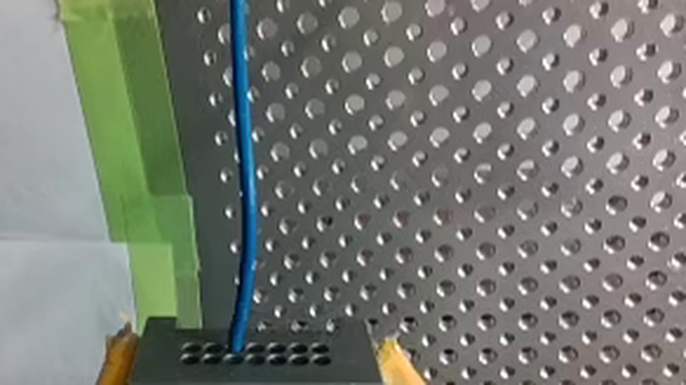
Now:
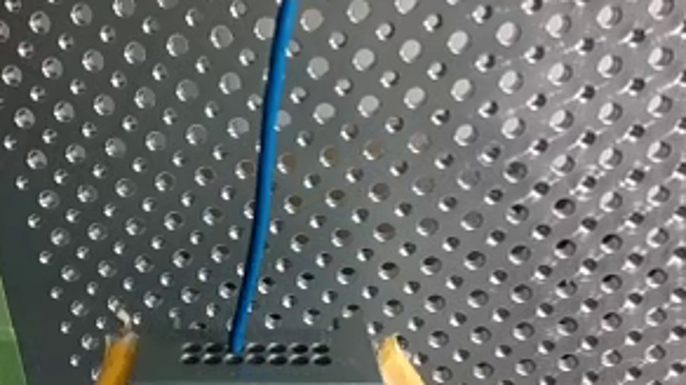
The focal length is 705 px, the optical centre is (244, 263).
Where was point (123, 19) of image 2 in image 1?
[352, 115]
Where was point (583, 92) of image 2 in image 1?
out of view
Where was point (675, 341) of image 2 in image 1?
out of view
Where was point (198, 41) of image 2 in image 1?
[418, 138]
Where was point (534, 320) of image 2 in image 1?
out of view
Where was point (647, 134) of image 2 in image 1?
out of view
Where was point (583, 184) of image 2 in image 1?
out of view
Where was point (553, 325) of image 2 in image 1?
out of view
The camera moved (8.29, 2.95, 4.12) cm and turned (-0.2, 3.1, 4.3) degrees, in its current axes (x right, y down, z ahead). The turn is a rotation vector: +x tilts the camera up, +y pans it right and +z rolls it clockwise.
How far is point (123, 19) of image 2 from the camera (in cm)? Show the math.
Match in image 1: (352, 115)
Lens distortion: small
With the camera's turn undone = (352, 115) rotated by (0.2, -3.1, -4.3) degrees = (302, 107)
Shift in x = 302 - 123 = 179 px
Pixels from centre = 302 - 244 = 58 px
Depth = (focal length * move right - pixels from centre * move ahead) / shift = (705 * 8.29 - 58 * 4.12) / 179 = (5844.45 - 238.96) / 179 = 5605.49 / 179 = 31.3 cm
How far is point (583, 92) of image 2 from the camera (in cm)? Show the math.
Match in image 1: out of view, so can't triangulate
Depth by eye ~ 30.8 cm
